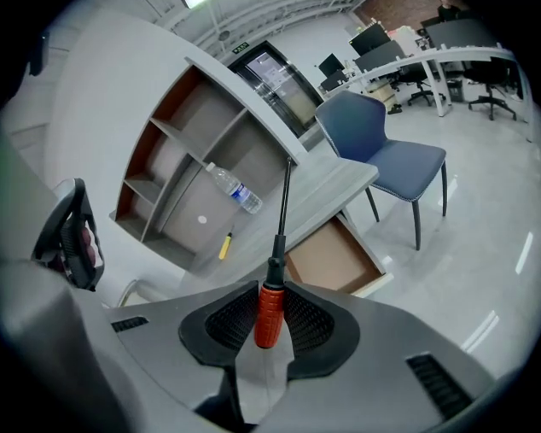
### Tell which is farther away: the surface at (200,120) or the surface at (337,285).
The surface at (200,120)

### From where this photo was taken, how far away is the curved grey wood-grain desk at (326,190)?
25.4 centimetres

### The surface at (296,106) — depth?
235.6 centimetres

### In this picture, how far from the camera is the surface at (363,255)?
25.7 centimetres

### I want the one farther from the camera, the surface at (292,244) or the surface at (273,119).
The surface at (273,119)

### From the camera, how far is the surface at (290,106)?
235.0 centimetres

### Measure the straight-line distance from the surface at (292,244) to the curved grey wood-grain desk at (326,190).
13.3 centimetres

